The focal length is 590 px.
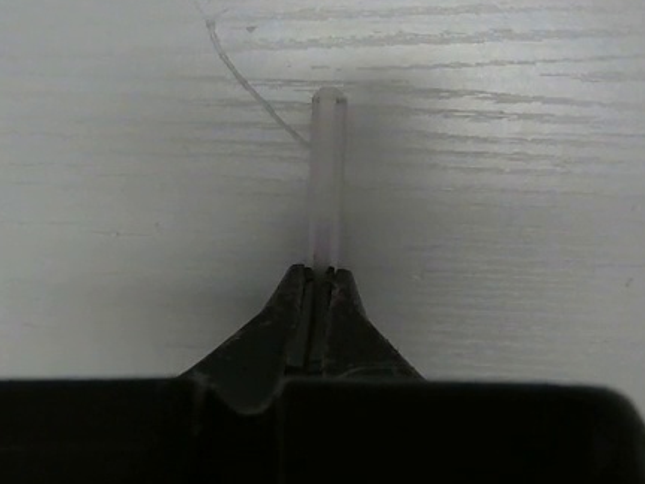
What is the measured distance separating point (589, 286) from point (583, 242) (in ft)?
0.037

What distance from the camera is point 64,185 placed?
0.152 meters

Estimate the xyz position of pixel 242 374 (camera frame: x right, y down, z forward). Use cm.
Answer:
(-1.1, 1.8, 8.2)

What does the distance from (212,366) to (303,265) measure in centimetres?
6.4

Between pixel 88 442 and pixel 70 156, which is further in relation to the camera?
pixel 70 156

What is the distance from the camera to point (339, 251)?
15.0cm

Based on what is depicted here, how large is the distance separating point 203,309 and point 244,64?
0.208 ft

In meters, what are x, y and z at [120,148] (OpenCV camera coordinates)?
(-0.051, -0.024, 0.149)

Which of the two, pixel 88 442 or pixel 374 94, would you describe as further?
pixel 374 94

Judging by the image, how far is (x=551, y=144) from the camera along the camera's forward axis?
5.51 inches

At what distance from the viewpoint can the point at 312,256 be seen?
14.8 cm

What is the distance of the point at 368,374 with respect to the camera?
81mm

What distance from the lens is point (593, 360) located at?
15.0 centimetres

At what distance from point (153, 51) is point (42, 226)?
0.177ft

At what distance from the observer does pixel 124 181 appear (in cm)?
15.0

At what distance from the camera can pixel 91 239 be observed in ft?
0.506

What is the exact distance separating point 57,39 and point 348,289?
0.095m

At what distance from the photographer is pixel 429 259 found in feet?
0.485

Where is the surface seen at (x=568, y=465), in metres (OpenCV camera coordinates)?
(0.013, 0.012, 0.031)
